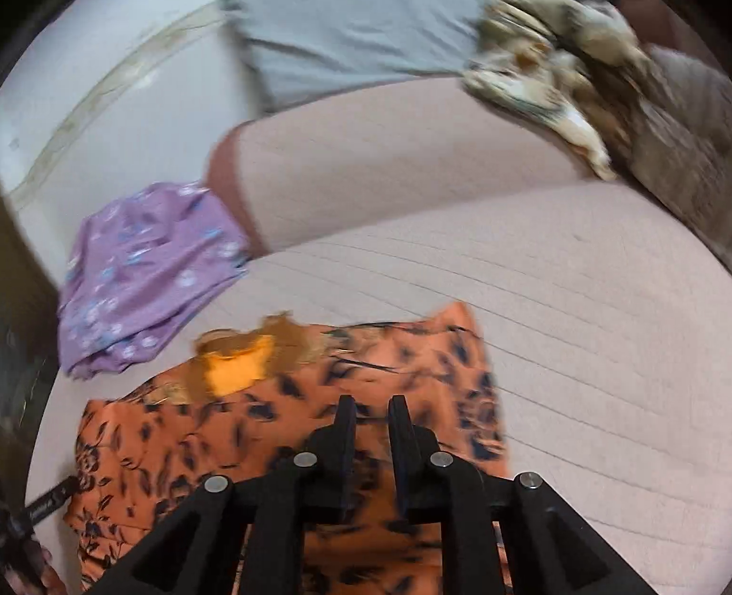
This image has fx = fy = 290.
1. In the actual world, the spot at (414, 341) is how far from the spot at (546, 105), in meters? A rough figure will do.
approx. 0.49 metres
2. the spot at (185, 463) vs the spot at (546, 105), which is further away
the spot at (546, 105)
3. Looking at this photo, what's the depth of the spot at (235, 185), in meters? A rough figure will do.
approx. 0.42 metres
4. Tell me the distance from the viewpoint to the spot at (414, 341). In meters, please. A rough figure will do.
approx. 0.20 metres
